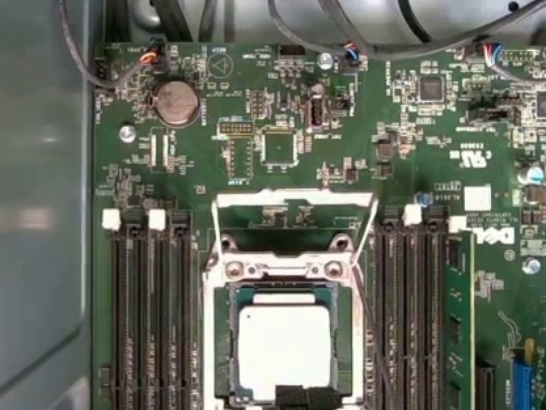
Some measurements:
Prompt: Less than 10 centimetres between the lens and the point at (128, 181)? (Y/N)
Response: N

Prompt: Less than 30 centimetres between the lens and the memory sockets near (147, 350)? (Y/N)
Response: Y

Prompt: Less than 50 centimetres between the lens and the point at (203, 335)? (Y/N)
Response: Y

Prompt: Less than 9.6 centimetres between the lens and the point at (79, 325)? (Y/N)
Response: N

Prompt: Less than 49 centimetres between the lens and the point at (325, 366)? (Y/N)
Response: Y

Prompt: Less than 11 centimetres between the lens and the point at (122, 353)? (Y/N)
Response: N

